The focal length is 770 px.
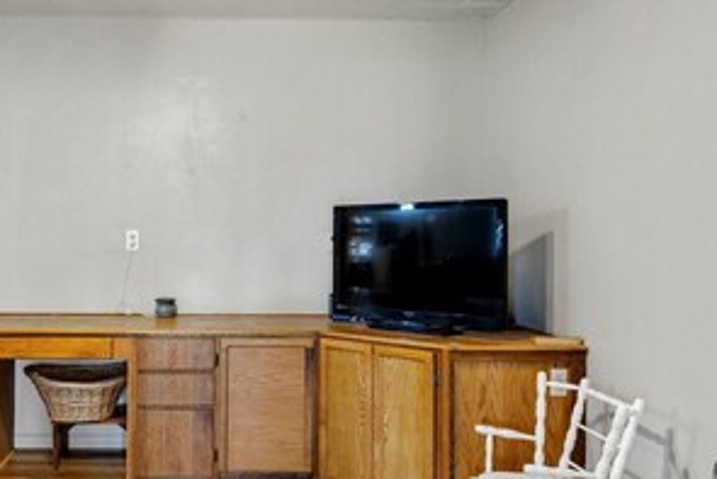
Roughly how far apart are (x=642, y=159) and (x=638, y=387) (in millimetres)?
830

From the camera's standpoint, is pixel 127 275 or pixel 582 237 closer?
pixel 582 237

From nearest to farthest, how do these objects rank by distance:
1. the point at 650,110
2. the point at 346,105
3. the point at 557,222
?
the point at 650,110, the point at 557,222, the point at 346,105

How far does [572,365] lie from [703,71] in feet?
4.20

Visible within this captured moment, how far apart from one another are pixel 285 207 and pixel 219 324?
875mm

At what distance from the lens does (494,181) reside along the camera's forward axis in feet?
14.1

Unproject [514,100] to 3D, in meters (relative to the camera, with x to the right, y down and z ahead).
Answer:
(0.76, -0.70, 4.12)

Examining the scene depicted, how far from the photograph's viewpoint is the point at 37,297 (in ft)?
13.5

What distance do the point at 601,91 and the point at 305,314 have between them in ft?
6.41

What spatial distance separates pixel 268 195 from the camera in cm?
437

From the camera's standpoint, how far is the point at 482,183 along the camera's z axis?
14.5 ft

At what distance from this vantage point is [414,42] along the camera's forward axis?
14.8ft

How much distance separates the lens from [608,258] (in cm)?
323

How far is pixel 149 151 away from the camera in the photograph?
4246 millimetres

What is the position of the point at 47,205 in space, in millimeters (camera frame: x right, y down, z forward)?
(-1764, -195, 4128)

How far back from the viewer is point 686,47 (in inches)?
109

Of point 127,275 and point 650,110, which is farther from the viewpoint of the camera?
point 127,275

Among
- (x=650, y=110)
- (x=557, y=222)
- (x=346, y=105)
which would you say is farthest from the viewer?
(x=346, y=105)

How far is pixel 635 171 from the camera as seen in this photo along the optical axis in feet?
9.96

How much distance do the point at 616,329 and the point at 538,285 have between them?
0.68m

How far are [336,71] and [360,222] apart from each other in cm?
102

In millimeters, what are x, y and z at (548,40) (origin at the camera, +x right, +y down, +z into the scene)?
(845, -922, 3786)

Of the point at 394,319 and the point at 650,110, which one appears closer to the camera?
the point at 650,110
